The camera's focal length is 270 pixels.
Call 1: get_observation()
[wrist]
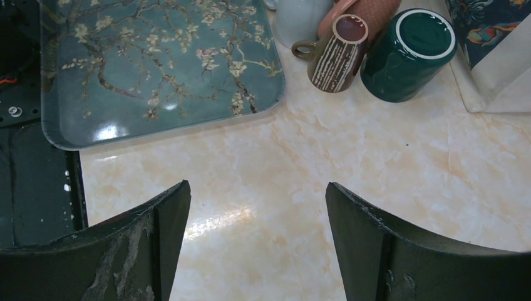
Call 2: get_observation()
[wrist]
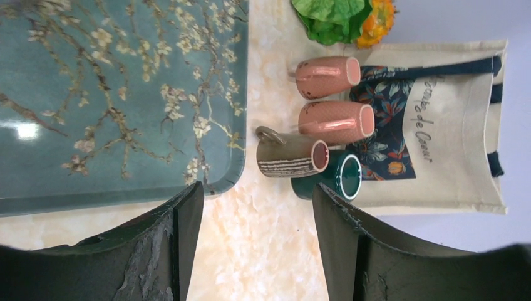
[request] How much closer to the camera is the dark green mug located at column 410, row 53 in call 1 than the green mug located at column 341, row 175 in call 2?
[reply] 10.9cm
